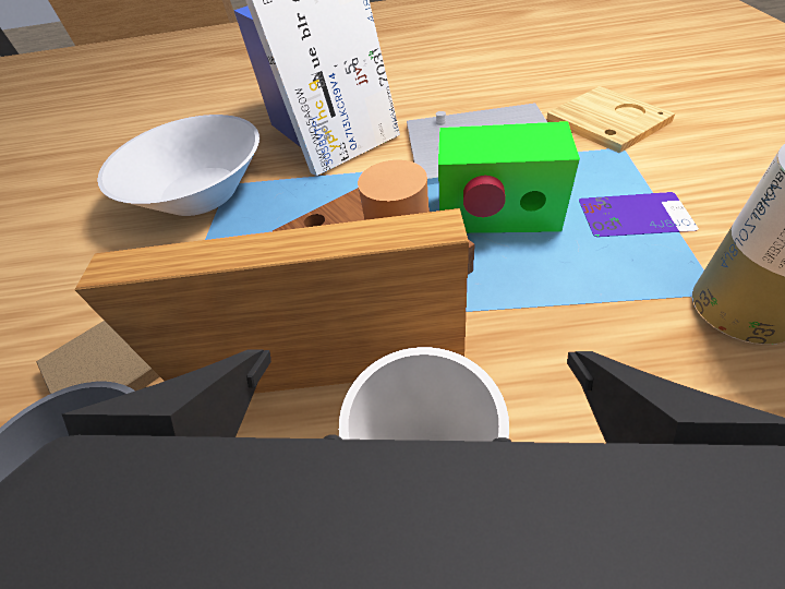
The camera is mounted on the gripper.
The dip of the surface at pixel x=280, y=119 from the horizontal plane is 90°.
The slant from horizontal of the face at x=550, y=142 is 0°.
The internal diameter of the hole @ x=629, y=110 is 3 cm.
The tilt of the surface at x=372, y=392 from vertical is 3°.
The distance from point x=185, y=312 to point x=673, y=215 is 40 cm.
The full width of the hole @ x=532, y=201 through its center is 2 cm.
